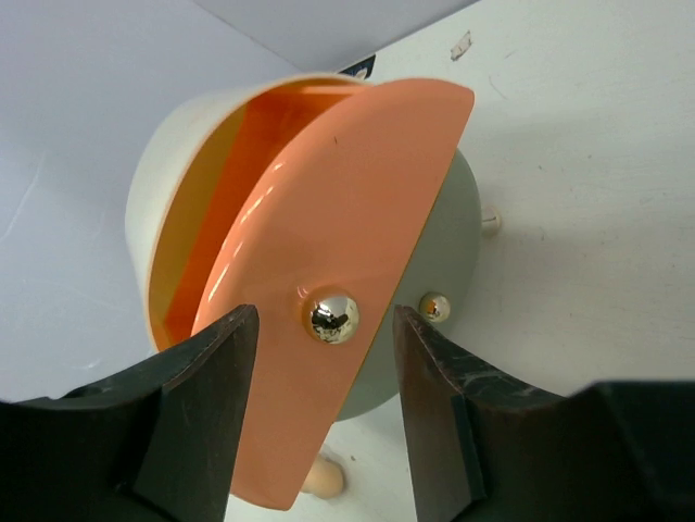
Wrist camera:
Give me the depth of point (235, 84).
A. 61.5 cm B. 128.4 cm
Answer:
A. 61.5 cm
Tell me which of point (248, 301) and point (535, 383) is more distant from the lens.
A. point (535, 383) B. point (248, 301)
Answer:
A. point (535, 383)
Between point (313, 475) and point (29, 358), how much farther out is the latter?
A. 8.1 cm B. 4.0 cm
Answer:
A. 8.1 cm
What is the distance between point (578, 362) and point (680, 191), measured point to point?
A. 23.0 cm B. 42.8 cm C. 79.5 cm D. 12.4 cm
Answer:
D. 12.4 cm
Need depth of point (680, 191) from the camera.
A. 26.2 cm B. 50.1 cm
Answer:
A. 26.2 cm
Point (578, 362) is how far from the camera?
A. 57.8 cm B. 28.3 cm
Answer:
B. 28.3 cm
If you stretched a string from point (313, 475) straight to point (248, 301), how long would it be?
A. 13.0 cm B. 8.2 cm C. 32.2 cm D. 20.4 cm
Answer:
C. 32.2 cm
